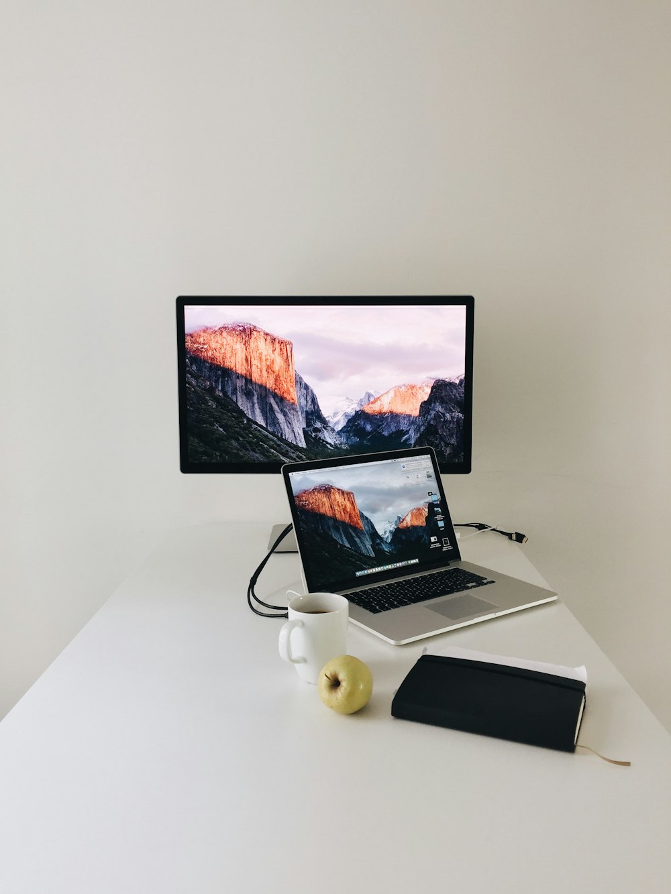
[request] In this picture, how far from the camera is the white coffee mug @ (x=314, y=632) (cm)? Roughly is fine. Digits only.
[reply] 133
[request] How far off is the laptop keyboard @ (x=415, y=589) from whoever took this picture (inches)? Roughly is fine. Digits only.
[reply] 63
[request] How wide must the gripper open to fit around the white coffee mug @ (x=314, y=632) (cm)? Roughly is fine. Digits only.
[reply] 11
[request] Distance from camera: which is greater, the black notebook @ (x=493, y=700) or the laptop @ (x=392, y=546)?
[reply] laptop
